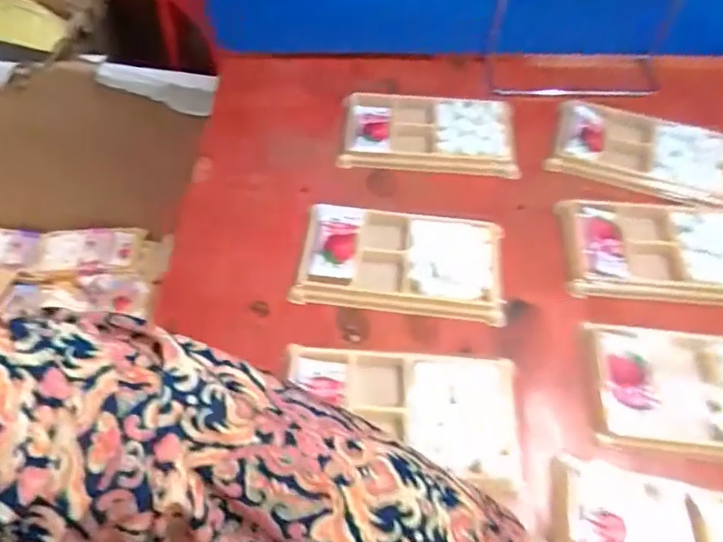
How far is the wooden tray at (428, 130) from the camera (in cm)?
42.9
